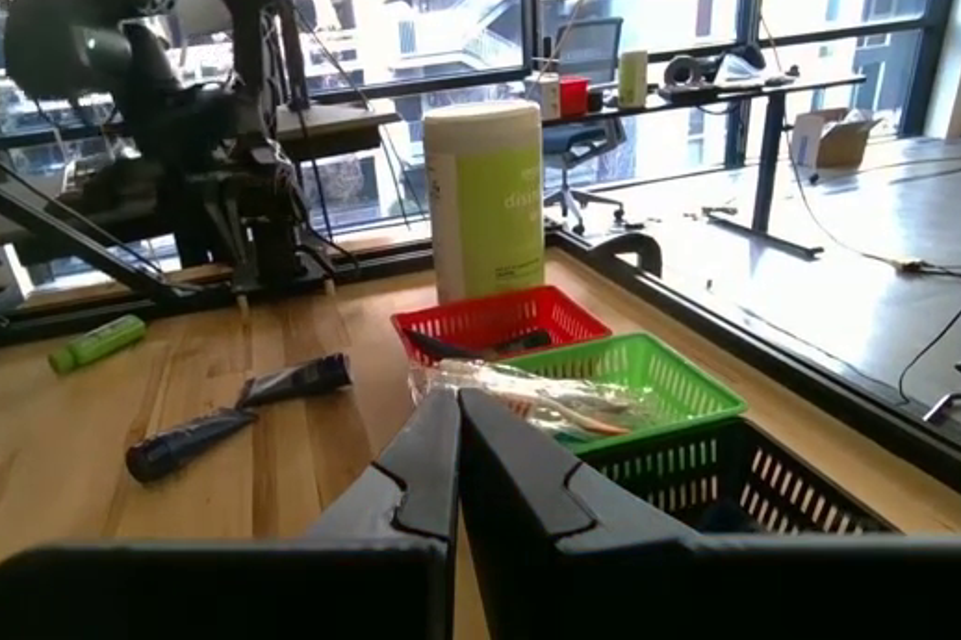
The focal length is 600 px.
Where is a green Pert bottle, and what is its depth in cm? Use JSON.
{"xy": [125, 331], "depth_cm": 65.0}
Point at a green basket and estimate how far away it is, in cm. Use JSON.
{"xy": [627, 360], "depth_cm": 44.5}
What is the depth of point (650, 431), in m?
0.337
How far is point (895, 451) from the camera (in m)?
0.378
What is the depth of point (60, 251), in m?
0.675
